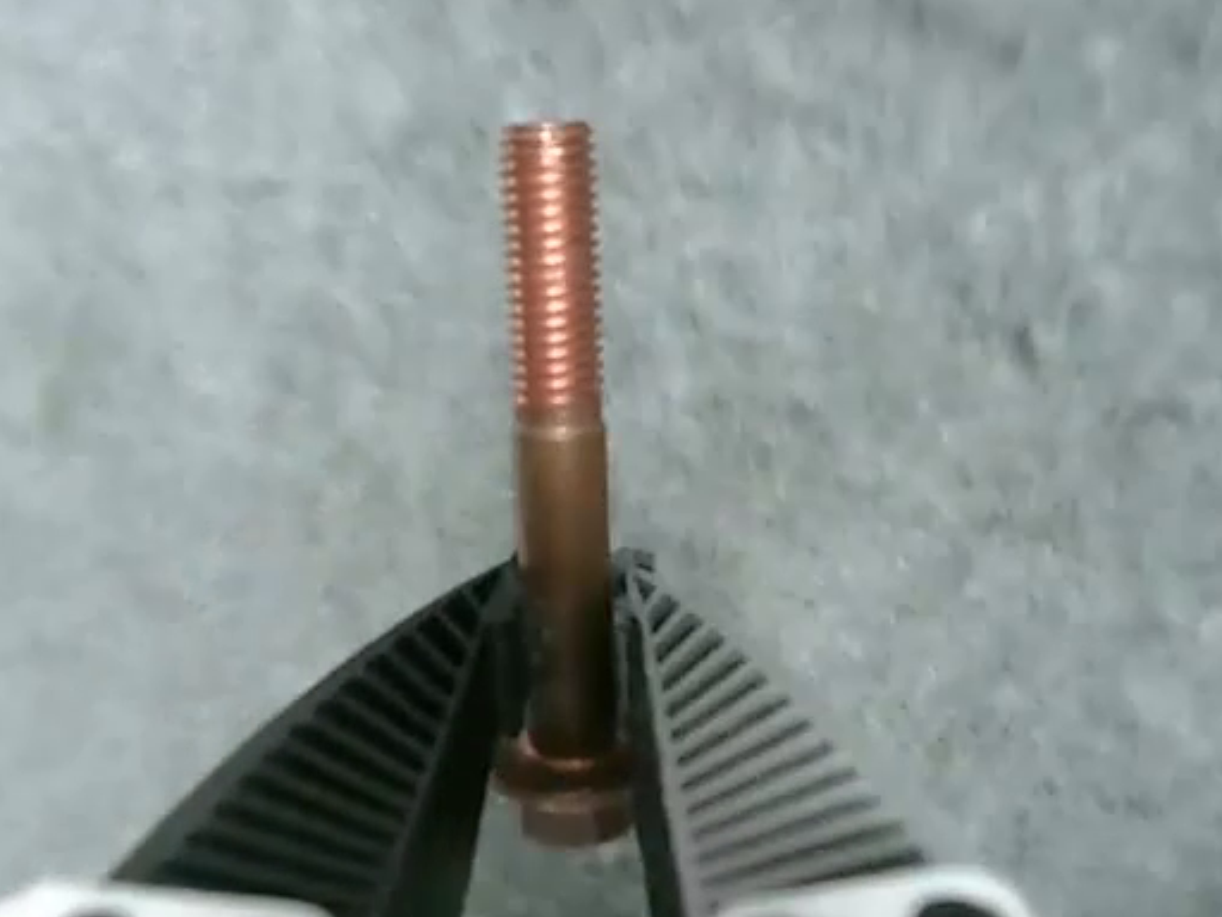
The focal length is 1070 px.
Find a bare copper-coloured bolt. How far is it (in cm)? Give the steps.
Position in the image: (569, 765)
Edge pixels: (531, 125), (566, 843)
Span in the image = √((566 − 531)² + (843 − 125)²) = 719 px
Actual span ≈ 8.3 cm
Depth = focal length × actual span / span in the image = 1070 × 8.3 / 719 = 12.4 cm
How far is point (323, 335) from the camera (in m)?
0.245
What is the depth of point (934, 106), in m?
0.167
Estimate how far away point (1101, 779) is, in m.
0.166
